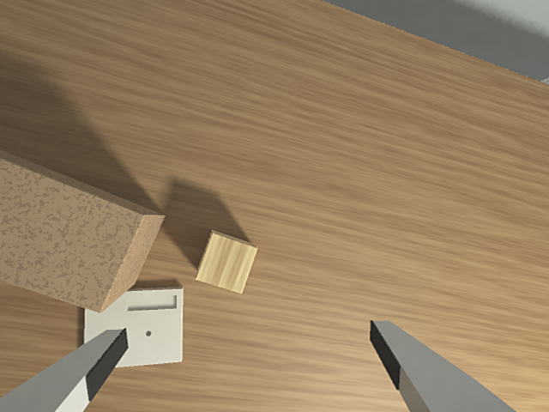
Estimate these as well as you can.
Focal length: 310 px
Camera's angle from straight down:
12 deg
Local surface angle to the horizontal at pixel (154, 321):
0 deg
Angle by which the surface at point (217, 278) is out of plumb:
90 deg
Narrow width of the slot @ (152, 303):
13 mm
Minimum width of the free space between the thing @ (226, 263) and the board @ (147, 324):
20 mm
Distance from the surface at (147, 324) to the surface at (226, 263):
99 mm
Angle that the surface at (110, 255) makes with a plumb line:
90 deg
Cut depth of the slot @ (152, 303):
3 mm
